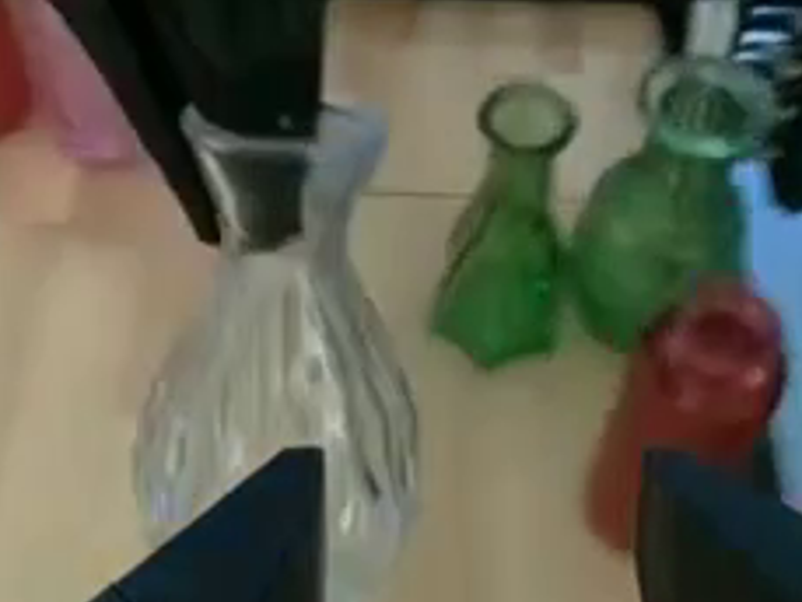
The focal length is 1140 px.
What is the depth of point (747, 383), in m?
0.359
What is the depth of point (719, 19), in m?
0.636
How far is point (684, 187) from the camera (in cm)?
42.5
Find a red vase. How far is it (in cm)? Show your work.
Pixel: (705, 369)
Edges: (623, 387), (752, 451)
Span in pixels = √((752 − 623)² + (451 − 387)²) = 144 px
Actual span ≈ 4.7 cm
Depth = focal length × actual span / span in pixels = 1140 × 4.7 / 144 = 37.2 cm
